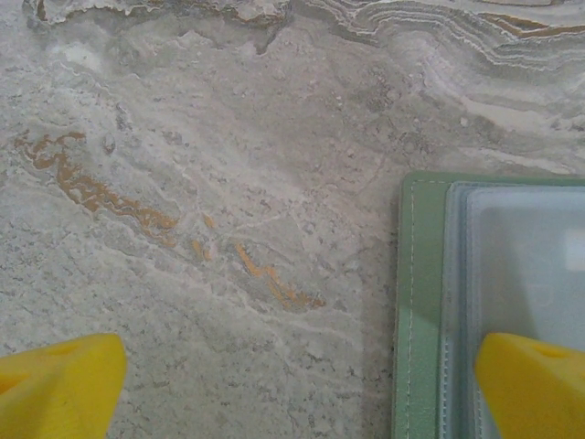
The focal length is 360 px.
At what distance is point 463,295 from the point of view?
0.100 m

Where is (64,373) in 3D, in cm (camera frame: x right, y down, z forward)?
(-4.7, 3.1, 7.1)

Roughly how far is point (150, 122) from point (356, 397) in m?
0.113

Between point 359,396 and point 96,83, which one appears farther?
point 96,83

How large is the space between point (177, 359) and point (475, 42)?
0.465 feet

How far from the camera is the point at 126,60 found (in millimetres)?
132

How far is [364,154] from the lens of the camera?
116 millimetres

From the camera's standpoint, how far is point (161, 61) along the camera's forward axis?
5.12 inches

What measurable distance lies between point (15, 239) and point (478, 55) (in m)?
0.170

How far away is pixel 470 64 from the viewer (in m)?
0.118

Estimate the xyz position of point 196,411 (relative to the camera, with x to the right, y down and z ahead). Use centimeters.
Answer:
(-3.0, 5.8, 10.8)

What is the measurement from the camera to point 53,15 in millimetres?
139

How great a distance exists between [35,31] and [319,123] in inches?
4.67

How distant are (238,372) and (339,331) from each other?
3.3 centimetres

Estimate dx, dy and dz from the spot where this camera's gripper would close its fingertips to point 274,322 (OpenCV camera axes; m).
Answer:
(-0.008, -0.004, 0.017)

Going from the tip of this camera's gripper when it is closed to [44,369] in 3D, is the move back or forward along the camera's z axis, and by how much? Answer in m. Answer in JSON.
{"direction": "back", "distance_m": 0.022}

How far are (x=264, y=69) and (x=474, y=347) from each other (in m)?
0.110

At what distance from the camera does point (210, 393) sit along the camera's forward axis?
0.109m

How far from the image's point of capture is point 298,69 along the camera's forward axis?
4.88 inches

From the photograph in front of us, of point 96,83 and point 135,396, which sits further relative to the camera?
point 96,83

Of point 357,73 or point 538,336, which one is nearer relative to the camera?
point 538,336

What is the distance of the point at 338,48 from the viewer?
12.4 cm

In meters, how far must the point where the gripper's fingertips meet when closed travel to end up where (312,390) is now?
0.020

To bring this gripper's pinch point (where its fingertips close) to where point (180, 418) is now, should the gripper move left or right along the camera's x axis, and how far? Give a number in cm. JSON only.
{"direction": "left", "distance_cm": 3.7}

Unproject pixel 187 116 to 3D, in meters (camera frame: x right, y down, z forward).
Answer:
(-0.038, -0.036, 0.125)
